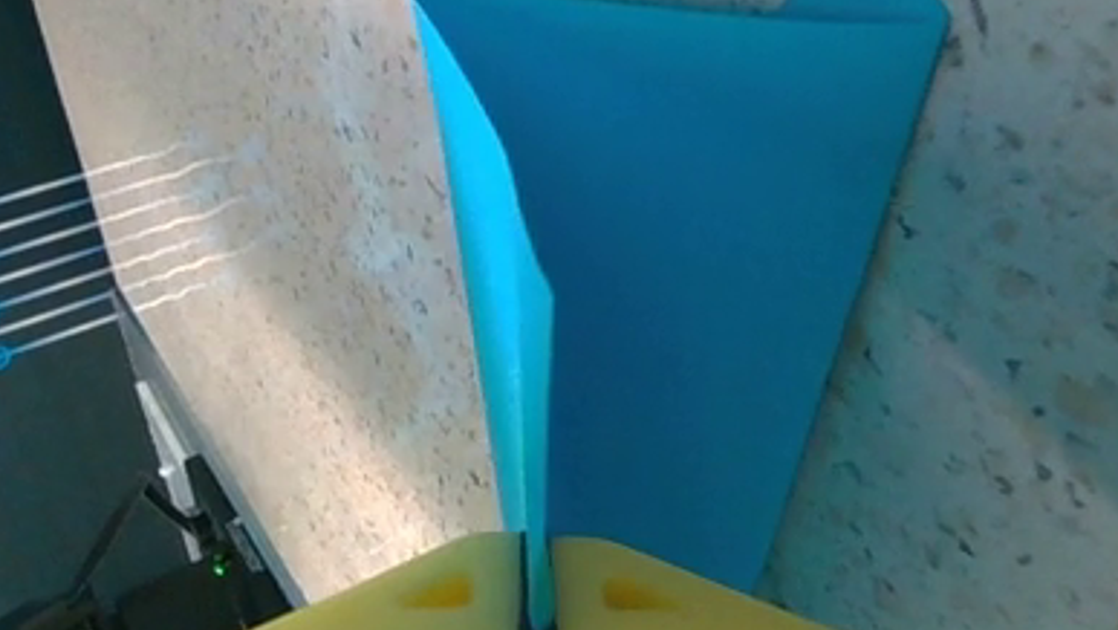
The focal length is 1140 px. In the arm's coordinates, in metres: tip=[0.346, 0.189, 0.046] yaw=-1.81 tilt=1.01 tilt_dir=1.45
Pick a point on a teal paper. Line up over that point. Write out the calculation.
Teal paper: at (680, 252)
Spot straight below the gripper: (888, 406)
Offset right in the picture ≈ -0.017 m
Offset up in the picture ≈ 0.014 m
Picture right, in the arm's axes = (cos(yaw), sin(yaw)) = (cos(-1.81), sin(-1.81)) = (-0.237, -0.972)
Picture up, in the arm's axes = (-sin(yaw), cos(yaw)) = (0.972, -0.237)
Move = offset right × picture right + offset up × picture up = -0.017 × (-0.237, -0.972) + 0.014 × (0.972, -0.237) = (0.018, 0.013) m
Goal = tip + move = (0.346, 0.189) + (0.018, 0.013) = (0.364, 0.202) m
Length of the move = √(0.018² + 0.013²) = 0.022 m
Lined up before moving (within 0.02 m)? 0.022 ≥ 0.02, so no
